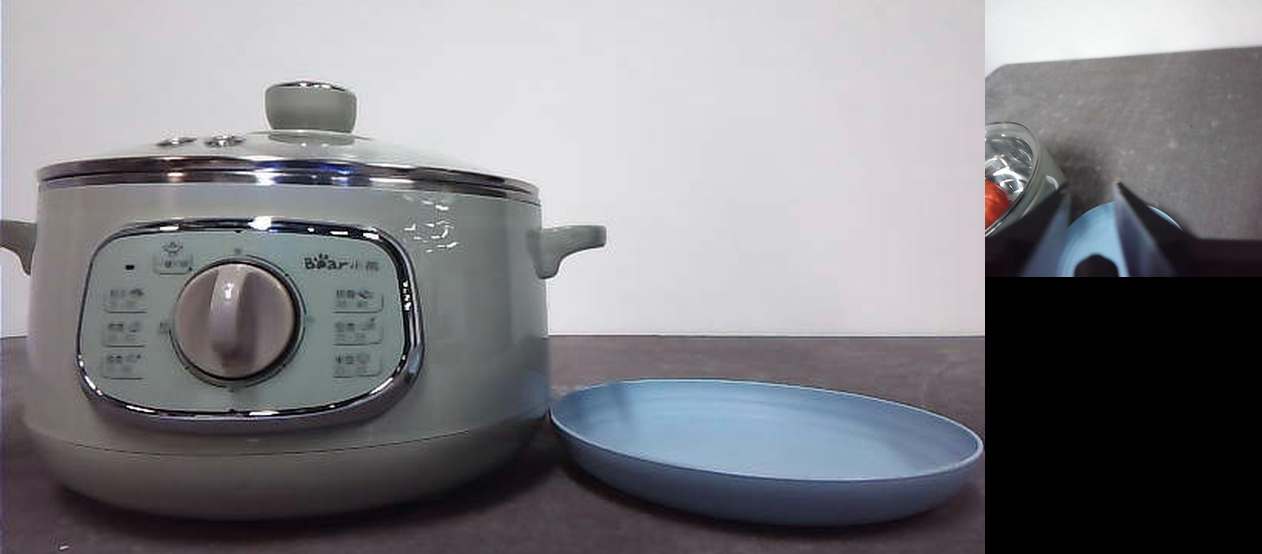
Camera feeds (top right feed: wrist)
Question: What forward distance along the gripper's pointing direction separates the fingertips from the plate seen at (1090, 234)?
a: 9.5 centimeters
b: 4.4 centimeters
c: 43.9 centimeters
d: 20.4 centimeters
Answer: d

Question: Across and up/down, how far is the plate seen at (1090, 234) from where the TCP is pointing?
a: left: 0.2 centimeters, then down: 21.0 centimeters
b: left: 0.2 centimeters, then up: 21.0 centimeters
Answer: a

